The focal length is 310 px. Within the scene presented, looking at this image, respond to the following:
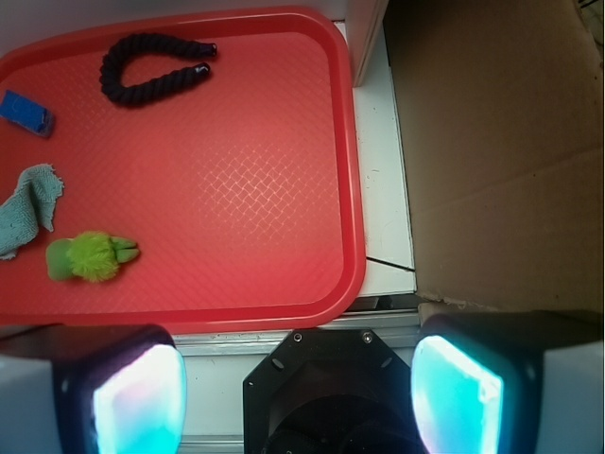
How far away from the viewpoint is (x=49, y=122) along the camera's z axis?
29.1 cm

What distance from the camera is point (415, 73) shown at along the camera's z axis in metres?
0.249

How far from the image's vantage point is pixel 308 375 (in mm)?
232

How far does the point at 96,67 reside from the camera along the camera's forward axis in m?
0.303

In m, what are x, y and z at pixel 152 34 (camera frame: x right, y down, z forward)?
(-0.133, -0.194, 0.293)

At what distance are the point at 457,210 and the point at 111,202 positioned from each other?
0.963 ft

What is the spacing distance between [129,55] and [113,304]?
0.244 meters

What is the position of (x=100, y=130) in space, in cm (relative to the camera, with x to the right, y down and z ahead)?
(-18.3, -9.9, 29.6)

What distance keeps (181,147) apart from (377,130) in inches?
7.43

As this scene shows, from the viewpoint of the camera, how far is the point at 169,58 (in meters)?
0.301

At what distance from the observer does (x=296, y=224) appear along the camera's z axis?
11.21 inches

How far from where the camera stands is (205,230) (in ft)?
0.936

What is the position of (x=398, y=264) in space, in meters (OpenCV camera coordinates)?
(0.103, 0.031, 0.289)

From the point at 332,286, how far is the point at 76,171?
26.8 cm

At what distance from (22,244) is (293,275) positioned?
0.828ft

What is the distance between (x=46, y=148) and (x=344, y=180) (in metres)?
0.296

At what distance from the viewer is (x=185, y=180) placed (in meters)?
0.290

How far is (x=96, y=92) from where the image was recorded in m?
0.301
